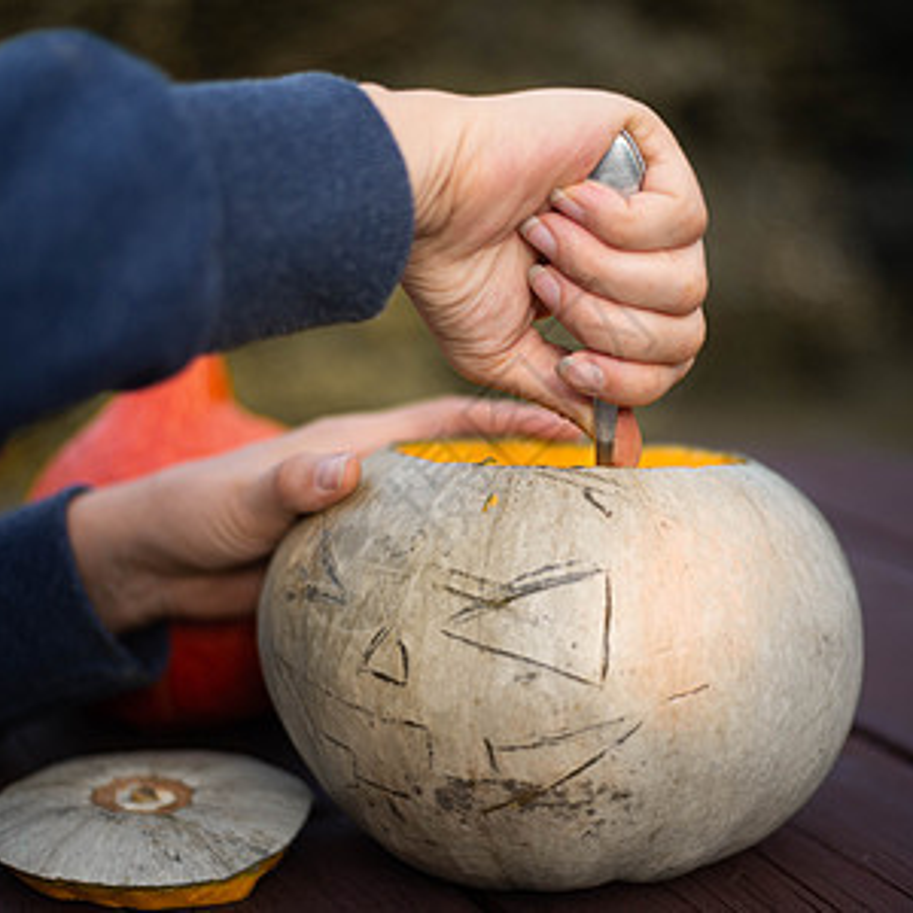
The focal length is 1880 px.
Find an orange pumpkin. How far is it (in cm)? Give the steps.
Position in the image: (150, 448)
Edge pixels: (156, 384), (205, 722)
Span in pixels = sqrt((205 - 156)^2 + (722 - 384)^2) = 342 px
Physical span: about 16.3 cm
Distance = focal length * physical span / span in pixels = 1880 * 16.3 / 342 = 89.6 cm
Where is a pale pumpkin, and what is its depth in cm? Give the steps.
Position in the image: (564, 655)
Edge pixels: (266, 649), (856, 668)
Span in pixels = sqrt((856 - 266)^2 + (668 - 649)^2) = 590 px
Physical span: about 20.6 cm
Distance = focal length * physical span / span in pixels = 1880 * 20.6 / 590 = 65.6 cm
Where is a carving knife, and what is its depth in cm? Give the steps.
Position in the image: (625, 184)
Edge pixels: (604, 464), (622, 132)
Span in pixels = sqrt((622 - 604)^2 + (464 - 132)^2) = 332 px
Physical span: about 12.2 cm
Distance = focal length * physical span / span in pixels = 1880 * 12.2 / 332 = 69.1 cm
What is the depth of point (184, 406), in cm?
91.4
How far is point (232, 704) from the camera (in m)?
0.811
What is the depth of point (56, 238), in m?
0.583
